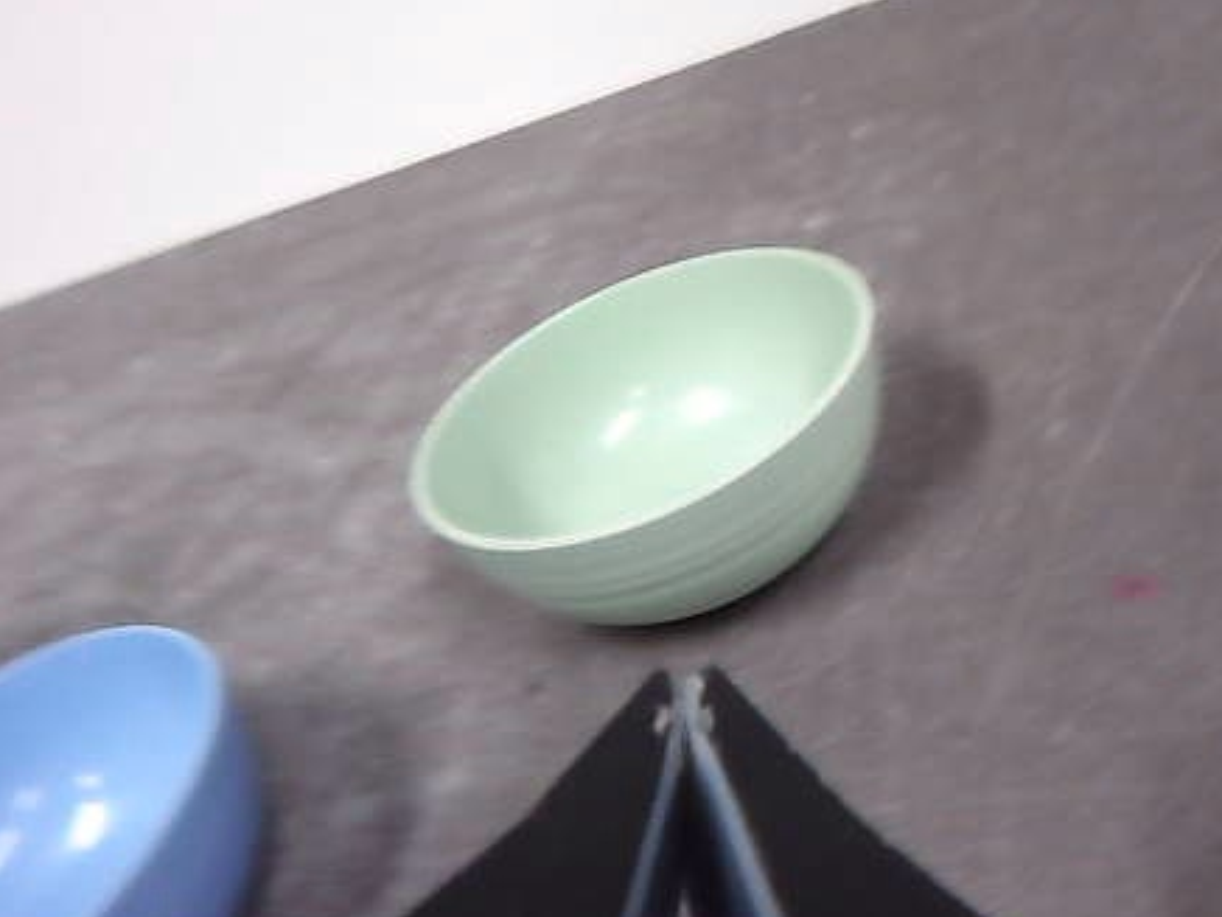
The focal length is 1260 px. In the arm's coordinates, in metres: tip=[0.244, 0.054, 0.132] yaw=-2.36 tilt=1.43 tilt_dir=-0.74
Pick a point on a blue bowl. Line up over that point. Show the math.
Blue bowl: at (1, 842)
Going straight down, the gripper lands: below the picture
Offset right in the picture ≈ -0.246 m
Offset up in the picture ≈ 0.155 m
Picture right, in the arm's axes = (cos(yaw), sin(yaw)) = (cos(-2.36), sin(-2.36)) = (-0.710, -0.704)
Picture up, in the arm's axes = (-sin(yaw), cos(yaw)) = (0.704, -0.710)
Move = offset right × picture right + offset up × picture up = -0.246 × (-0.710, -0.704) + 0.155 × (0.704, -0.710) = (0.284, 0.063) m
New position = tip + move = (0.244, 0.054) + (0.284, 0.063) = (0.528, 0.117) m
Distance to move = √(0.284² + 0.063²) = 0.291 m
Lined up before moving (within 0.02 m)? 0.291 ≥ 0.02, so no
